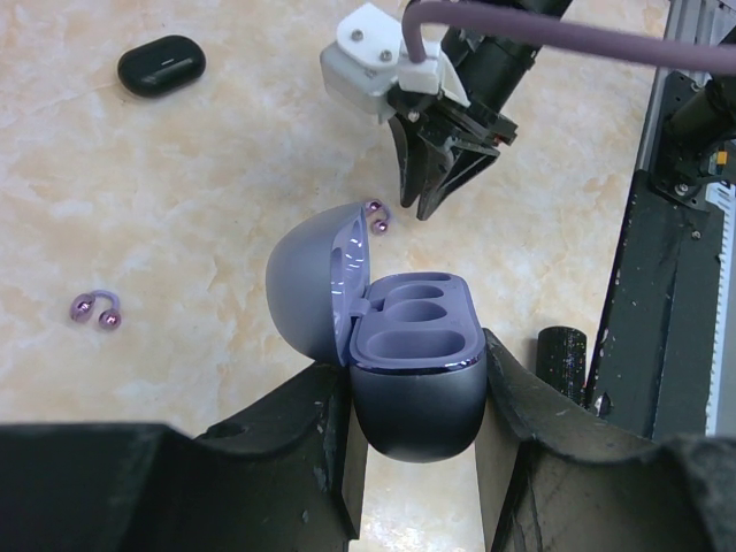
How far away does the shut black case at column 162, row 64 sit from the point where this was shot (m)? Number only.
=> 0.40
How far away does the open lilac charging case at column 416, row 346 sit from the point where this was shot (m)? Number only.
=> 0.10
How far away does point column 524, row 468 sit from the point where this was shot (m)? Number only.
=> 0.07
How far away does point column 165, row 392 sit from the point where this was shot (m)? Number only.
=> 0.34
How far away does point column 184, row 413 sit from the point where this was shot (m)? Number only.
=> 0.34
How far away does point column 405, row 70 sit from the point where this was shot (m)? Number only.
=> 0.23
